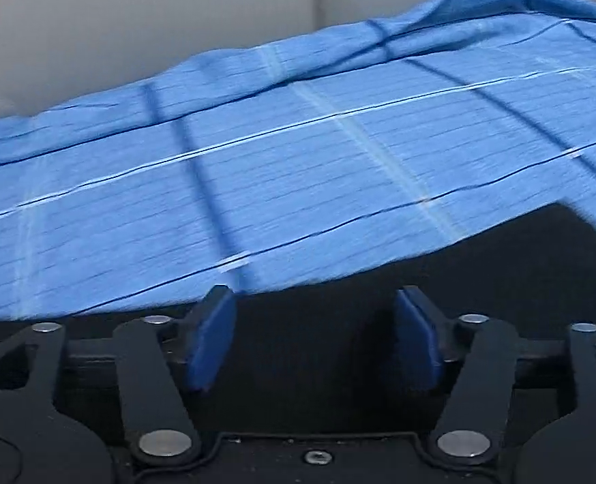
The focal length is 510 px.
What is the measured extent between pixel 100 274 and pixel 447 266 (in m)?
0.163

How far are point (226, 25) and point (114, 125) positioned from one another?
5.84 inches

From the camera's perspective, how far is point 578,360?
3.13 inches

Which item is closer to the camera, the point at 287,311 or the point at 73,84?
the point at 287,311

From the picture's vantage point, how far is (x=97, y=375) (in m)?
0.093

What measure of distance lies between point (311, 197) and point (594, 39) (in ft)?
1.240

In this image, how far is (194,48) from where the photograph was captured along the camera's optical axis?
42.6cm

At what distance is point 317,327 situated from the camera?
172 millimetres

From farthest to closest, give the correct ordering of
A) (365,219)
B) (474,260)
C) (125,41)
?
(125,41) → (365,219) → (474,260)

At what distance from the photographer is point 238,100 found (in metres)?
0.382

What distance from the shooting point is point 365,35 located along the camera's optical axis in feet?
1.342

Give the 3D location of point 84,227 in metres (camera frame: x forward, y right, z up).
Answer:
(0.267, -0.119, 0.006)

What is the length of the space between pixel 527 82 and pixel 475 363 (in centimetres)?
33.6

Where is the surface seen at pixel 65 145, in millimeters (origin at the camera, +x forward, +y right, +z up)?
(354, -179, 69)

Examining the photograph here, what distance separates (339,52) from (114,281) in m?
0.276

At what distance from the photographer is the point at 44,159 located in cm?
34.2

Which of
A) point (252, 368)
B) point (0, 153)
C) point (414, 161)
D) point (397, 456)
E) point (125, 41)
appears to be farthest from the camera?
point (125, 41)

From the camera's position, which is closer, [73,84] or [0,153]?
[0,153]

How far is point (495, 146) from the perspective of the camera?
28.8cm

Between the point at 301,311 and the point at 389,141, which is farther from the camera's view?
the point at 389,141

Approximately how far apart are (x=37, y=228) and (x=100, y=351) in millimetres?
215

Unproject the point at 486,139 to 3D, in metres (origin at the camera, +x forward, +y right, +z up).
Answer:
(0.296, 0.117, 0.062)

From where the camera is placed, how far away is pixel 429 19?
43.4 centimetres
